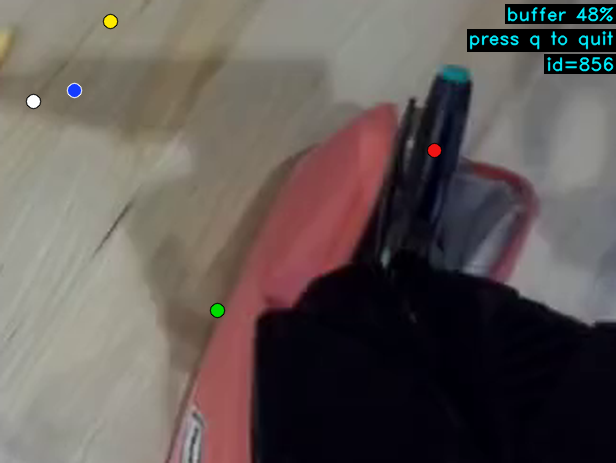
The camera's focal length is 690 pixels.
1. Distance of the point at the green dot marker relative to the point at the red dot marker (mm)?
185 millimeters
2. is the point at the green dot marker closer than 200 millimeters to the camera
Nope
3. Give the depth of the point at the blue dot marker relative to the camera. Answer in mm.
327 millimeters
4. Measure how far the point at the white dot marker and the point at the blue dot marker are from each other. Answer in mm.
21 millimeters
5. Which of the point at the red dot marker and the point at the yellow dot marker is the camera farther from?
The point at the yellow dot marker
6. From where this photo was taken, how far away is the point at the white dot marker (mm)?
323 millimeters
